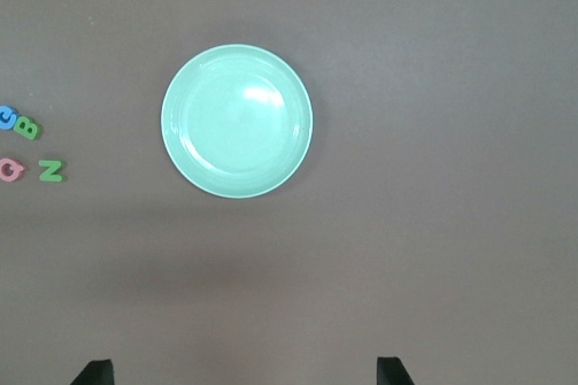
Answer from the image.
For a two-finger grasp, how wide is the plate at (238, 115) in centimetres? Roughly is fine. Answer in JSON.
Answer: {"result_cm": 20}
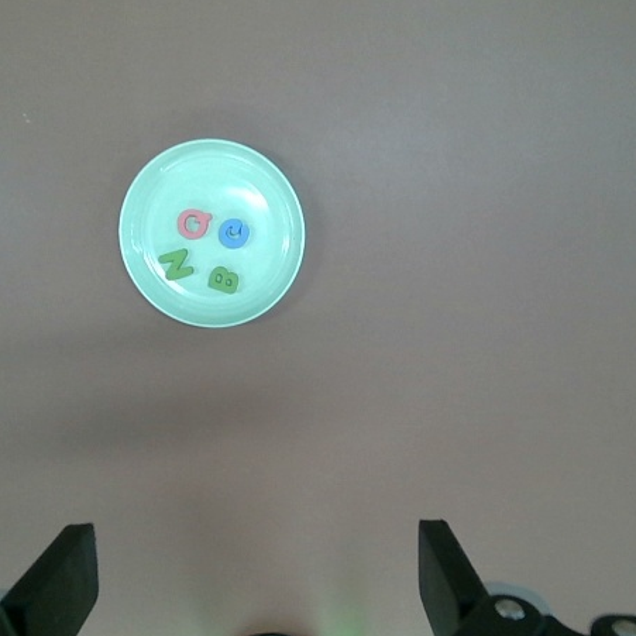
For a two-finger grasp, how wide is the green plate in centimetres? Roughly is fine. Answer in JSON.
Answer: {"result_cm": 20}
